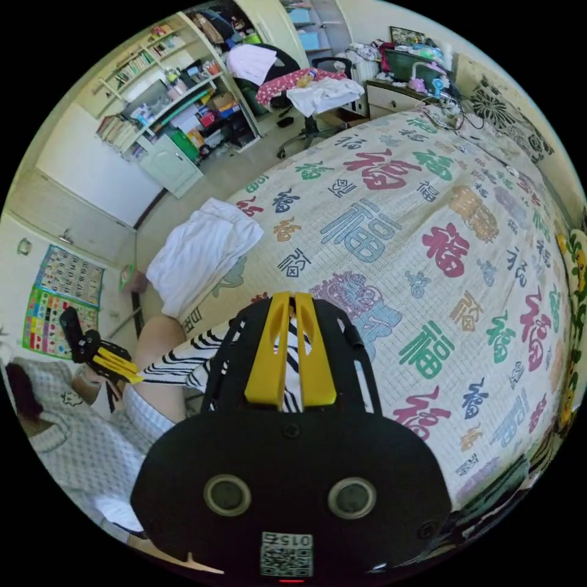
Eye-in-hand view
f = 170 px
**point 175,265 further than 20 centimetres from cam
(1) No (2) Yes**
(2)

